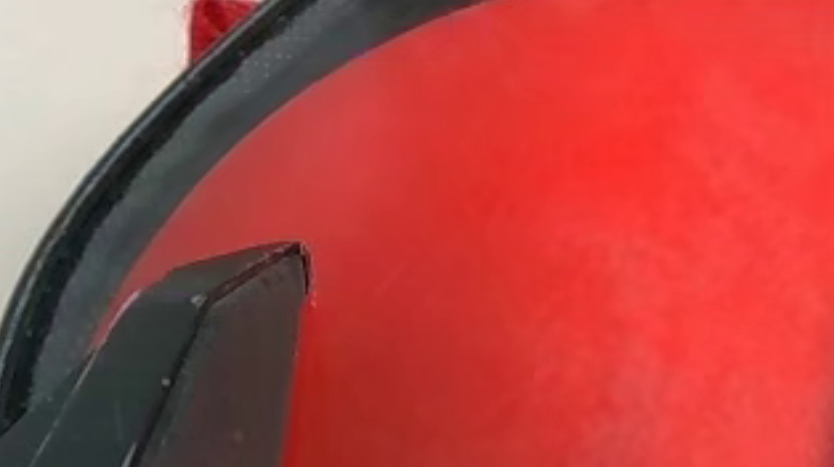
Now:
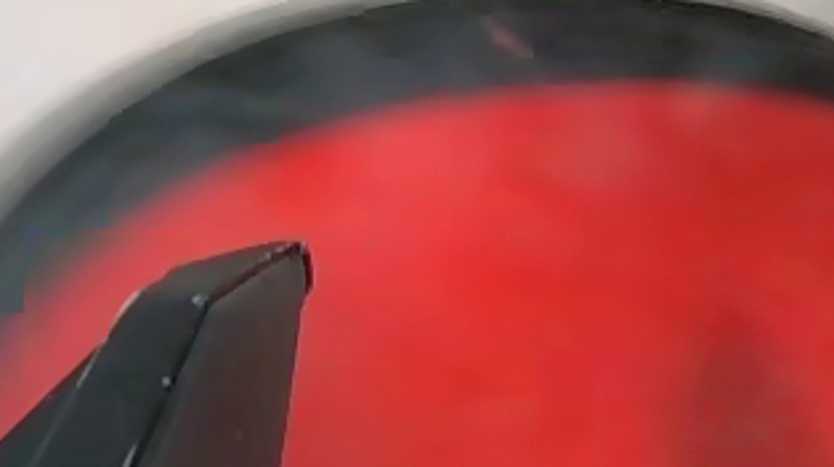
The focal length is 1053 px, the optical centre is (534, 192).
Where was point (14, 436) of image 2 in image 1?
on the gripper
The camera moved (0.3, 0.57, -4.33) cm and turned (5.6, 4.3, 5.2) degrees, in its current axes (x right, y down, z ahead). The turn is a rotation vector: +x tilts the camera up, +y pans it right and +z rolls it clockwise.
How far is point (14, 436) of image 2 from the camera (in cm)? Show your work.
In image 1: it moves with the camera, so can't triangulate
Depth ~ 6.6 cm
